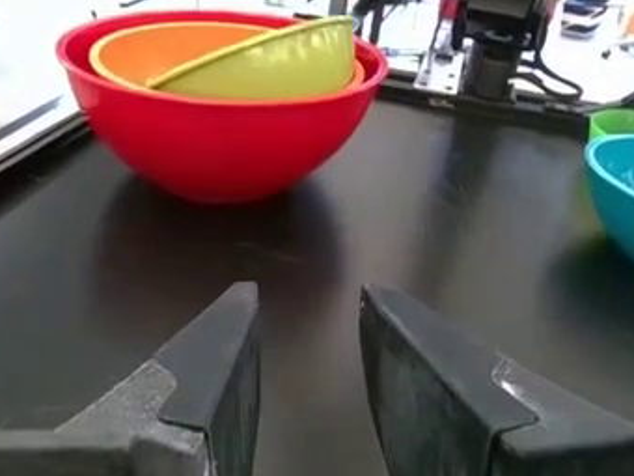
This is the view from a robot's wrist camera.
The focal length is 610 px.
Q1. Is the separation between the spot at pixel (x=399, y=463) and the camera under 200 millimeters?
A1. yes

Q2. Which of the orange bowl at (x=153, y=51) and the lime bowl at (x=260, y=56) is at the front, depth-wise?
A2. the lime bowl

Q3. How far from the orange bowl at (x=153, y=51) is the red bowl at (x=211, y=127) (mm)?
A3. about 194 millimeters

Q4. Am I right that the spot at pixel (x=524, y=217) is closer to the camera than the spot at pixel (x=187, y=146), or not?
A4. no

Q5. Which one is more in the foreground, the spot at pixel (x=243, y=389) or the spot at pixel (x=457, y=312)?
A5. the spot at pixel (x=243, y=389)

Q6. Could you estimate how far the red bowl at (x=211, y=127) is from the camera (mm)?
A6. about 376 millimeters

